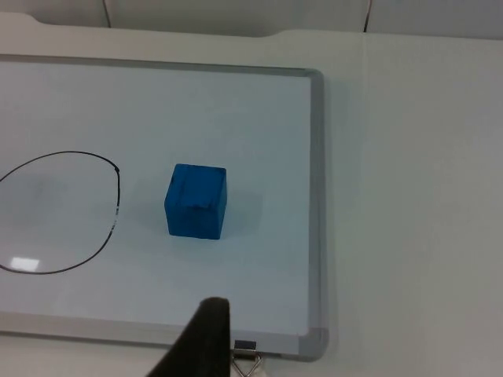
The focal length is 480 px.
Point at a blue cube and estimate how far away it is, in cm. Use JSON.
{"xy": [197, 201], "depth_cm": 42.5}
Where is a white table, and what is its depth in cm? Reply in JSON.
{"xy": [416, 197], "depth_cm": 50.0}
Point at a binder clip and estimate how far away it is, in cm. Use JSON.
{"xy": [245, 349], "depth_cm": 38.4}
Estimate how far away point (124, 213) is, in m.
0.48
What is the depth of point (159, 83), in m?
0.62
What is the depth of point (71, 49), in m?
0.68
